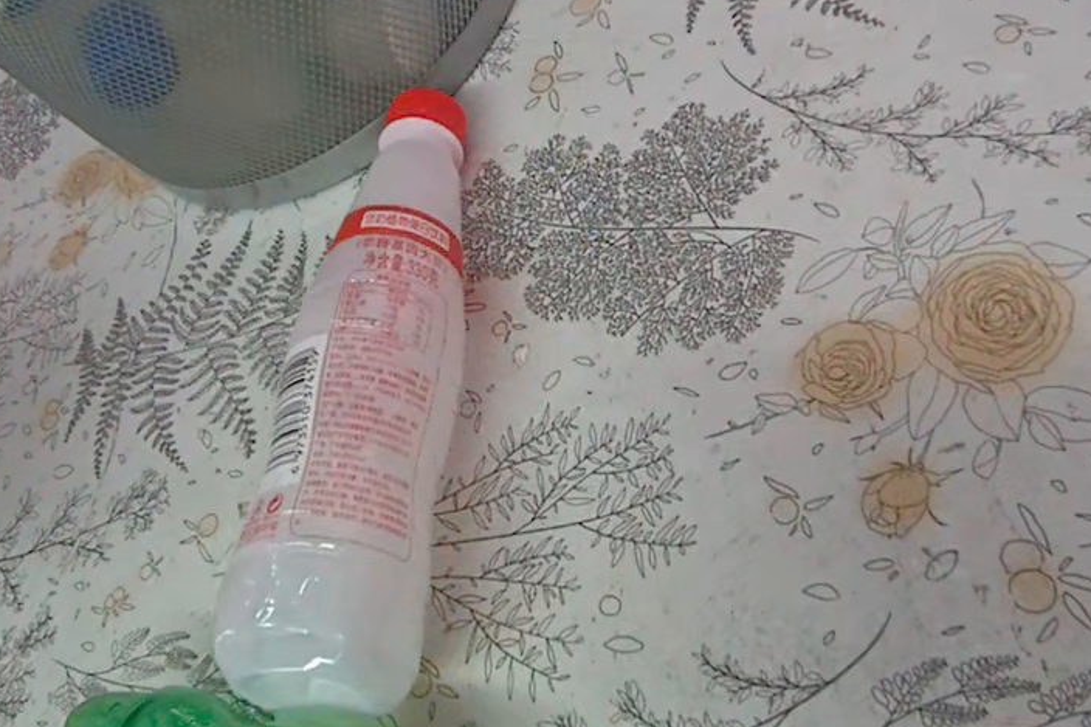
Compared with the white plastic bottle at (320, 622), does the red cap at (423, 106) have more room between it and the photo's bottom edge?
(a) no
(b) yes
(b)

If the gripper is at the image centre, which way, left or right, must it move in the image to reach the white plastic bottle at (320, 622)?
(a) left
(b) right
(a)

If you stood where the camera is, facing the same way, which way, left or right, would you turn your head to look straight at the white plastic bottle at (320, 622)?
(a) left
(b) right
(a)

